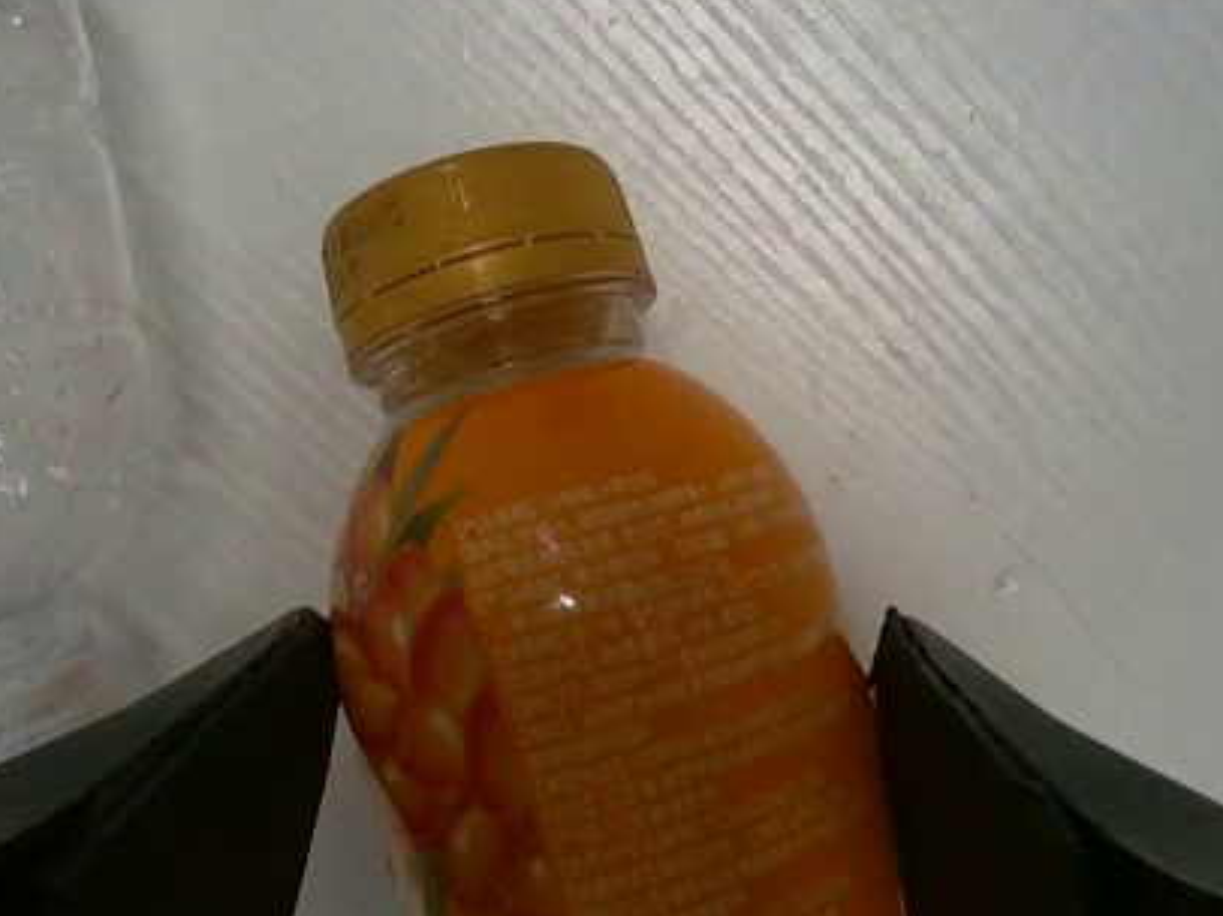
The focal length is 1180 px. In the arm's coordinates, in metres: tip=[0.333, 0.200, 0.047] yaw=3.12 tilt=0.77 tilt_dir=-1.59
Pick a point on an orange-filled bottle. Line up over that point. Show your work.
Orange-filled bottle: pixel (606, 700)
Going straight down, the gripper lands at: (607, 640)
Error right in the image ≈ 0.002 m
Error up in the image ≈ 0.001 m
Image right, in the arm's axes = (cos(yaw), sin(yaw)) = (cos(3.12), sin(3.12)) = (-1.000, 0.022)
Image up, in the arm's axes = (-sin(yaw), cos(yaw)) = (-0.022, -1.000)
Move = error right × image right + error up × image up = 0.002 × (-1.000, 0.022) + 0.001 × (-0.022, -1.000) = (-0.002, -0.001) m
Goal = tip + move = (0.333, 0.200) + (-0.002, -0.001) = (0.331, 0.199) m
Length of the move = √((-0.002)² + (-0.001)²) = 0.002 m
Lined up before moving (within 0.02 m)? 0.002 < 0.02, so yes
